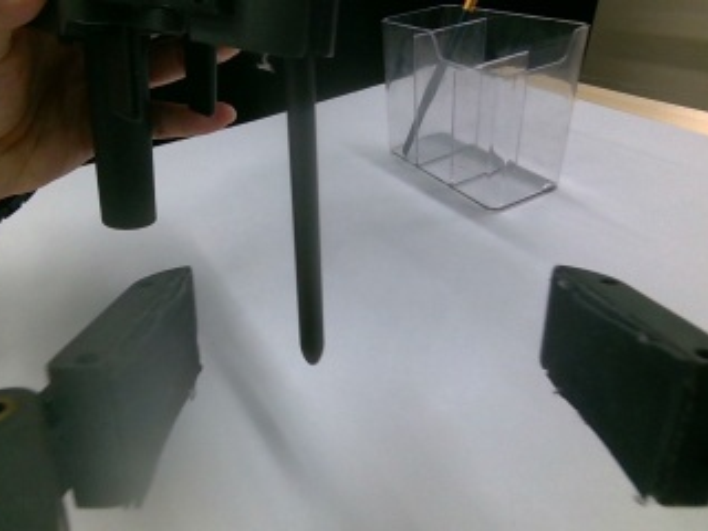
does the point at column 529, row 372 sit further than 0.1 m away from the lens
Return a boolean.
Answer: True
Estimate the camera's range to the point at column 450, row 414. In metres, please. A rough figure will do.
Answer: The depth is 0.19 m.
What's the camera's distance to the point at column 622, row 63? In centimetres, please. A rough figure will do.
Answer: About 143 cm from the camera.
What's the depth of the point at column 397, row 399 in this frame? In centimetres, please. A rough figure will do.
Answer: I'd say 20 cm.
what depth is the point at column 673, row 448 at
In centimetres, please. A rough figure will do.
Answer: Around 7 cm.
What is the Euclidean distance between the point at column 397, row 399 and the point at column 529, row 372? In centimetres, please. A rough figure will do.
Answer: Roughly 6 cm in a straight line.
